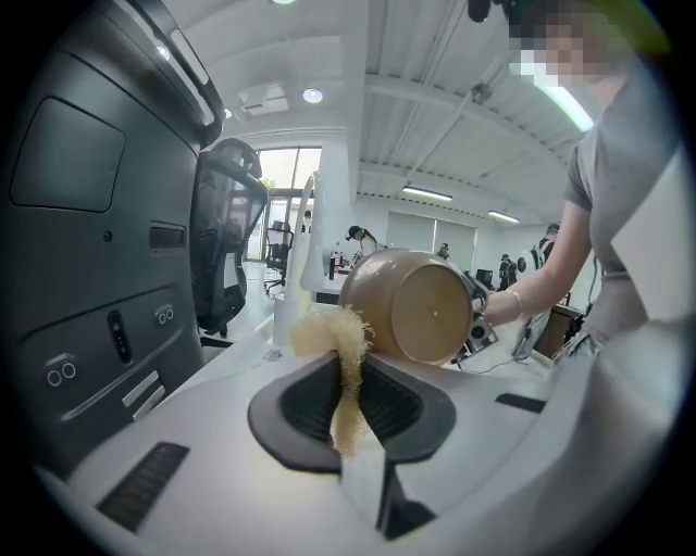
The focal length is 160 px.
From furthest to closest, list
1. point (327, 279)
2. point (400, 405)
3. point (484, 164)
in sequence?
1. point (484, 164)
2. point (327, 279)
3. point (400, 405)

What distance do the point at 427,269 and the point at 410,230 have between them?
15.841 ft

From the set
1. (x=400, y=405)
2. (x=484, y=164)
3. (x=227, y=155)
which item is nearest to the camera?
(x=400, y=405)

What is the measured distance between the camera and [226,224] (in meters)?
0.576

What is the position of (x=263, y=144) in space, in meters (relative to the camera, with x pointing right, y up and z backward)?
(-2.439, 3.748, -3.852)

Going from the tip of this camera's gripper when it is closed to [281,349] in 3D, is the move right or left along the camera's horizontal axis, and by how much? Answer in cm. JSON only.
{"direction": "left", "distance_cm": 14.9}

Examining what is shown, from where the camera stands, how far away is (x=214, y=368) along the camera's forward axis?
0.197 m

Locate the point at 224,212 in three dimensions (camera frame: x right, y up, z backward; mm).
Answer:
(-484, 233, -546)

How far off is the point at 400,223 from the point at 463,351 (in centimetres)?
470.0

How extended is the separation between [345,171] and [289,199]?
1.777 metres

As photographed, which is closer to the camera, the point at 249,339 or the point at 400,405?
the point at 400,405

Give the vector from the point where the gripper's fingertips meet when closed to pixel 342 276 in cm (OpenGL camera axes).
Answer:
(-4.3, 0.0, -139.9)

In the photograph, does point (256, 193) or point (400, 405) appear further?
point (256, 193)

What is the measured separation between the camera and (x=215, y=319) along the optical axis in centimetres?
57.6

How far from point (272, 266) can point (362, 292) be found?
2.567 meters

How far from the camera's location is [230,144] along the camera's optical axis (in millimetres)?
483

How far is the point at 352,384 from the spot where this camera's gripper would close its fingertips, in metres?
0.027

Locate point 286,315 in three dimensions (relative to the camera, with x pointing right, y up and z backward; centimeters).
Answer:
(-13.1, -10.0, -34.3)

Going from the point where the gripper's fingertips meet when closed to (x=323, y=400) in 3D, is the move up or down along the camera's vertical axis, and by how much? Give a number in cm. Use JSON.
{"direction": "down", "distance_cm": 2.1}

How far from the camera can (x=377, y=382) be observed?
0.078 metres

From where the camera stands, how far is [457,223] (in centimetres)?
420.2

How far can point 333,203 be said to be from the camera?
13.849 feet

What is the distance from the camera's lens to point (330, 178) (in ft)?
13.450

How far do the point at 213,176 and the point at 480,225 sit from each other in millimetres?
5882

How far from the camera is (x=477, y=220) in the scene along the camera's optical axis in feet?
13.286

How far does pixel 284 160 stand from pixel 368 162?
2.878 meters

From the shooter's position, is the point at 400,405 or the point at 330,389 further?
the point at 330,389
